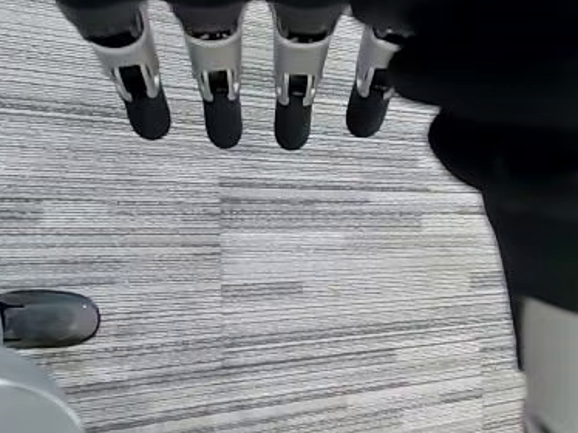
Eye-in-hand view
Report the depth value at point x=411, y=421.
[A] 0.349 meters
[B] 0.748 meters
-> B
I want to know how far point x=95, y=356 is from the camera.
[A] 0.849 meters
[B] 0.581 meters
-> B
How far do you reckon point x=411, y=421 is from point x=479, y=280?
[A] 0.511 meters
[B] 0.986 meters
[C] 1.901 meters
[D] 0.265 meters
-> D
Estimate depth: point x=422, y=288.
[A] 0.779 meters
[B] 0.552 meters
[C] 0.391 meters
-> A
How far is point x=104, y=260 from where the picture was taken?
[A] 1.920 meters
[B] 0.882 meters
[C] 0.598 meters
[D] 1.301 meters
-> C
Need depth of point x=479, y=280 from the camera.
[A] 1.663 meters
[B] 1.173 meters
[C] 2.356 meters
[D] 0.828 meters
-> D
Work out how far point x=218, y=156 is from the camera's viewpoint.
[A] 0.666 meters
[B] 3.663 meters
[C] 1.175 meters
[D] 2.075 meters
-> A
